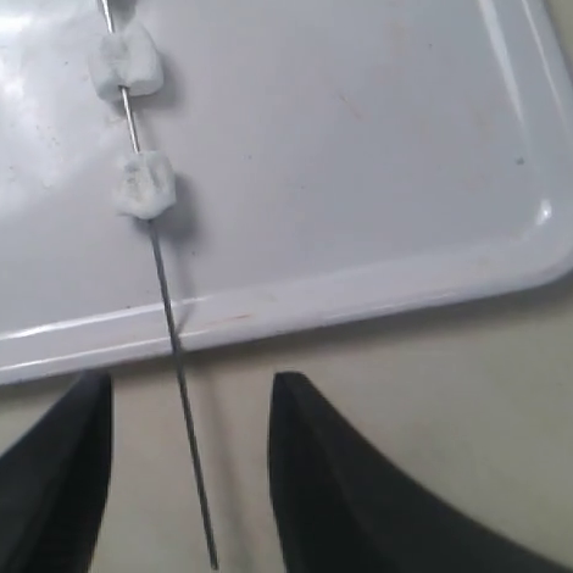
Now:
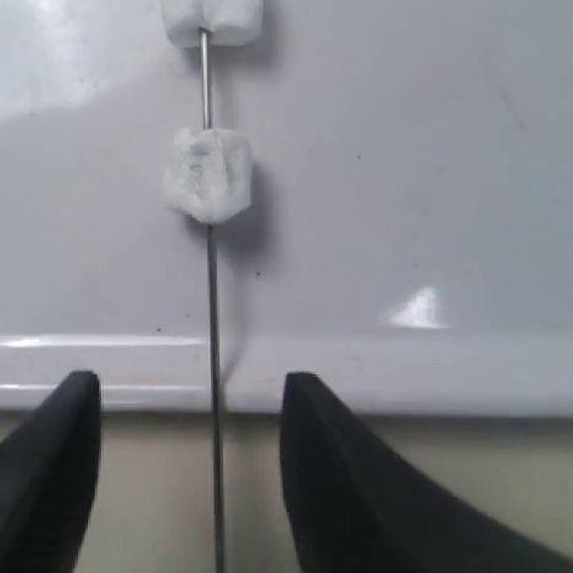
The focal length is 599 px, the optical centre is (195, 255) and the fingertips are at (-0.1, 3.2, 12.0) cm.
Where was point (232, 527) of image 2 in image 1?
[201, 440]
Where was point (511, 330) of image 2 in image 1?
[379, 256]
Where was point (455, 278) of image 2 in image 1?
[331, 228]
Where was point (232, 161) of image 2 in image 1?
[156, 171]
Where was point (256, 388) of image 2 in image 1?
[204, 330]
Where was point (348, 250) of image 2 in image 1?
[255, 224]
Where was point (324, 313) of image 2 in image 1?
[247, 271]
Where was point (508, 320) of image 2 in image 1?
[375, 249]
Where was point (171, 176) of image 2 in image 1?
[116, 190]
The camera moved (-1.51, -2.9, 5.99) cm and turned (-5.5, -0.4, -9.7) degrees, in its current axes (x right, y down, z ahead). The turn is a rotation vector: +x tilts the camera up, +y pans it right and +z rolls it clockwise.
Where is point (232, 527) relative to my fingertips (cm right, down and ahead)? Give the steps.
In image 1: (201, 440)
Lens distortion: small
Without the rotation = (201, 440) rotated by (5.5, 0.4, 9.7) degrees = (179, 378)
Shift in y = 378 - 527 = -149 px
Pixels from centre = 378 - 255 = 123 px
Depth = (focal length * move down - pixels from centre * move ahead) / shift = (599 * (-2.9) - 123 * 5.99) / (-149) = (-1737.1 - 736.77) / (-149) = -2473.87 / (-149) = 16.6 cm
Right of the camera = (x - centre x) * depth / focal length = (232 - 195) * 16.6 / 599 = 1.0 cm
Down from the camera = (y - centre y) * depth / focal length = (527 - 255) * 16.6 / 599 = 7.5 cm
Offset = (right, down, depth) - fingertips = (1.0, 7.5, 16.6) - (-0.1, 3.2, 12.0) = (1.1, 4.3, 4.6) cm
Between the fingers? no
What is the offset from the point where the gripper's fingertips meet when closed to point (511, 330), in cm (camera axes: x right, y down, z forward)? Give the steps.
In image 1: (379, 256)
Lens distortion: small
Without the rotation = (379, 256) rotated by (5.5, 0.4, 9.7) degrees = (386, 230)
Shift in x = 386 - 511 = -125 px
Pixels from centre = 386 - 195 = 191 px
Depth = (focal length * move right - pixels from centre * move ahead) / shift = (599 * (-1.51) - 191 * 5.99) / (-125) = (-904.49 - 1144.09) / (-125) = -2048.58 / (-125) = 16.4 cm
Right of the camera = (x - centre x) * depth / focal length = (511 - 195) * 16.4 / 599 = 8.7 cm
Down from the camera = (y - centre y) * depth / focal length = (330 - 255) * 16.4 / 599 = 2.1 cm
Offset = (right, down, depth) - fingertips = (8.7, 2.1, 16.4) - (-0.1, 3.2, 12.0) = (8.8, -1.1, 4.4) cm
Between the fingers? no
